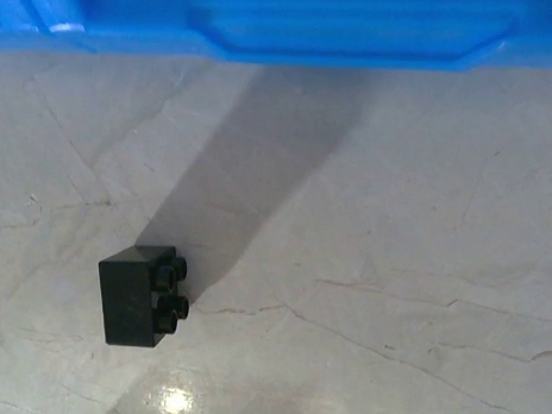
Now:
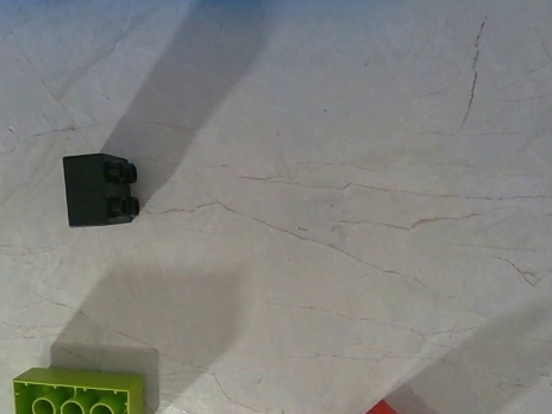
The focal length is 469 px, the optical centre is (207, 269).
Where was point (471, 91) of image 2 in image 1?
out of view
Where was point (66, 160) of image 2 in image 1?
[103, 263]
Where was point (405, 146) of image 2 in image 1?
[536, 261]
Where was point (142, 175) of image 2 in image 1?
[192, 267]
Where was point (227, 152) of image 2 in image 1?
[302, 249]
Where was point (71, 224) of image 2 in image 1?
[109, 340]
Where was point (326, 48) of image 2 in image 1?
[444, 128]
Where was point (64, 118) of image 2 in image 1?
[98, 189]
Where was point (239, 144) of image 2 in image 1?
[318, 240]
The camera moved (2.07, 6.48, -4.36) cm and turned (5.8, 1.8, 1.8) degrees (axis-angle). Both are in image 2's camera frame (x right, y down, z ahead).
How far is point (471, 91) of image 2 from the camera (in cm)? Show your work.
Same point in image 1: out of view, so can't triangulate
Estimated depth ≈ 19.8 cm
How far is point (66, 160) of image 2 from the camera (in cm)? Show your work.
Same point in image 1: (103, 263)
Lens distortion: small
Corrected for the turn = (103, 263) rotated by (-5.8, -1.8, -1.8) degrees = (88, 314)
Disparity in y = 314 - 160 = 154 px
Pixels from centre = 314 - 269 = 45 px
Depth = (focal length * move down - pixels from centre * move ahead) / disparity = (469 * 6.48 - 45 * (-4.36)) / 154 = (3039.12 - (-196.2)) / 154 = 3235.32 / 154 = 21.0 cm
